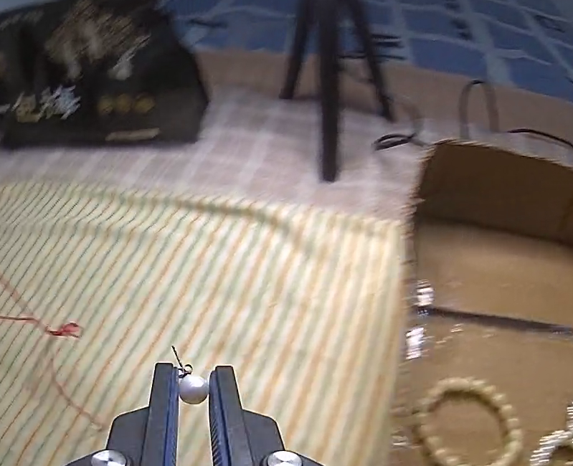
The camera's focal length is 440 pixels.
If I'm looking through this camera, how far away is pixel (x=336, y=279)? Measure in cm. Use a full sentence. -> The z-distance from the camera to pixel (x=336, y=279) is 27.4 cm.
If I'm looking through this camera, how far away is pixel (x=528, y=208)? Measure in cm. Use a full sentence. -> The z-distance from the camera to pixel (x=528, y=208) is 28.1 cm.
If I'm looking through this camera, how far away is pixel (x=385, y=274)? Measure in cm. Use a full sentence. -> The z-distance from the camera to pixel (x=385, y=274) is 27.7 cm.
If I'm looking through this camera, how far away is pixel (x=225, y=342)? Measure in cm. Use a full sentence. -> The z-distance from the camera to pixel (x=225, y=342) is 24.5 cm.
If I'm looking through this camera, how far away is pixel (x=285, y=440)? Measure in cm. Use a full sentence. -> The z-distance from the camera to pixel (x=285, y=440) is 20.5 cm.
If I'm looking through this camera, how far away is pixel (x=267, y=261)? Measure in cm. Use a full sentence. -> The z-distance from the camera to pixel (x=267, y=261) is 28.4 cm.
